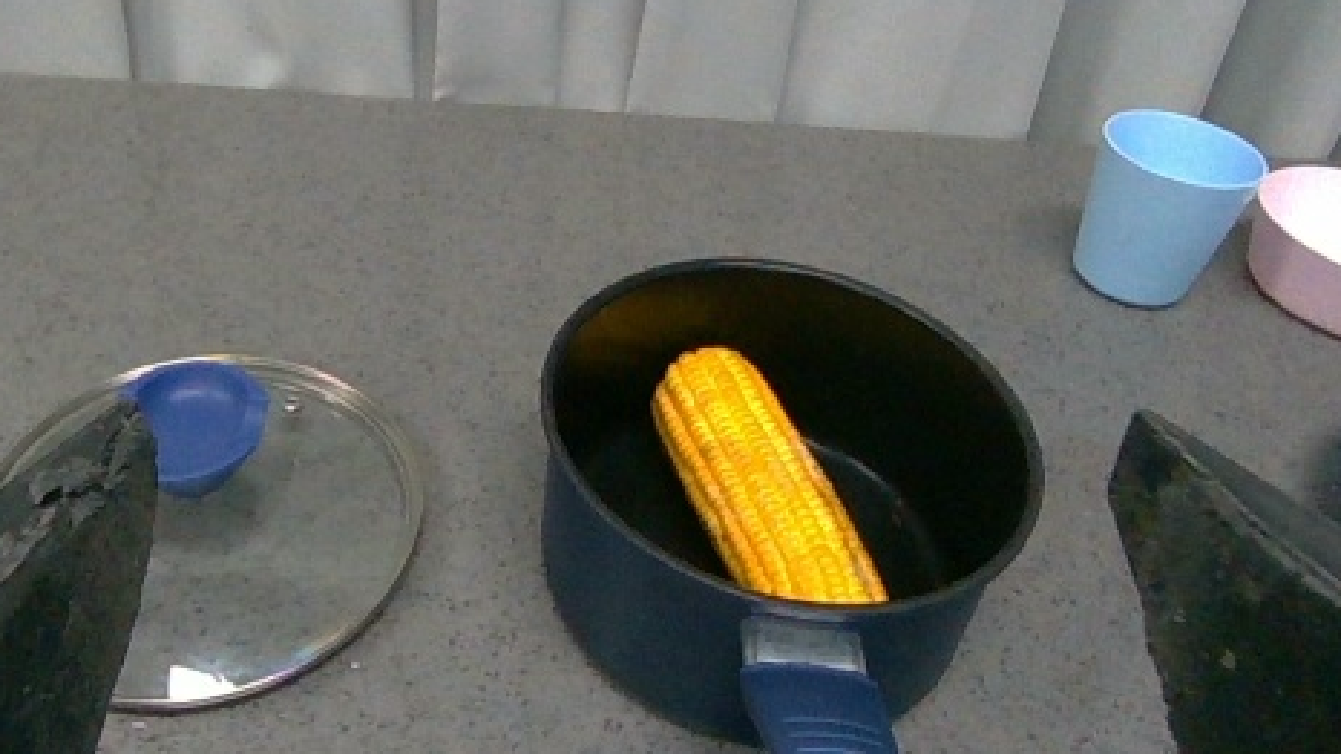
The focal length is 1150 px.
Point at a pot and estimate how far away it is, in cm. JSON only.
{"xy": [919, 433], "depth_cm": 44.4}
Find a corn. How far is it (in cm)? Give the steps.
Position in the image: (781, 525)
Endpoints: (702, 522), (813, 461)
Apparent size = √((813 - 702)² + (522 - 461)²) = 127 px
Real size ≈ 4.4 cm
Depth = focal length · real size / apparent size = 1150 · 4.4 / 127 = 39.8 cm
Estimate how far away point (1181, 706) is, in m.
0.09
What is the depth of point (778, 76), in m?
0.72
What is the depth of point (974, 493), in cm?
41.0
